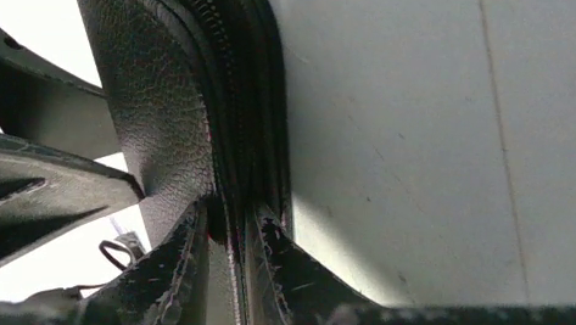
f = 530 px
what depth is the surface at [447, 29] at
Answer in cm. Just the number. Answer: 7.6
From where this photo was taken, how far away is the surface at [481, 161] in cm? Just the number. Answer: 8.1
Now determine: the surface at [451, 161] or the surface at [89, 6], which is farther from the camera? Answer: surface at [89, 6]
